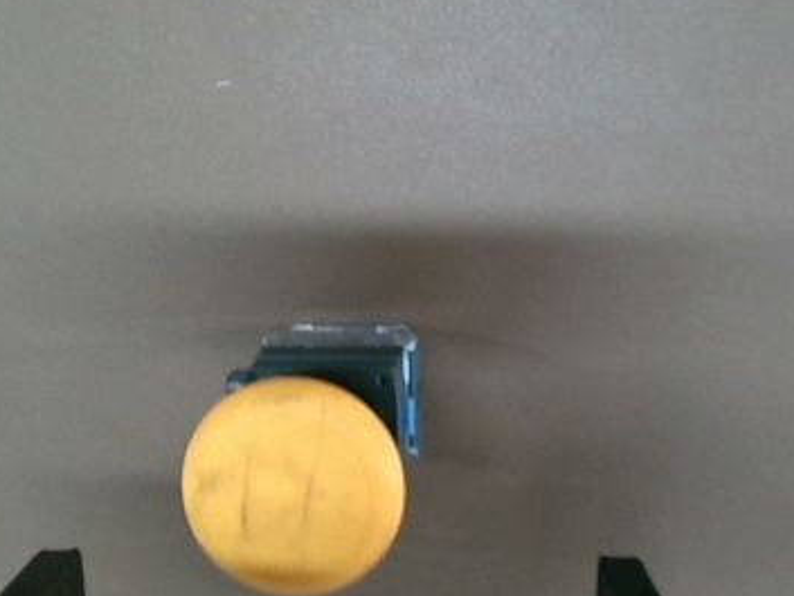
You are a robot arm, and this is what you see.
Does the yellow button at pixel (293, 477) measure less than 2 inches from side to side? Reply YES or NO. YES
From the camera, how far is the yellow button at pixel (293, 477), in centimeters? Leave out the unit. 15
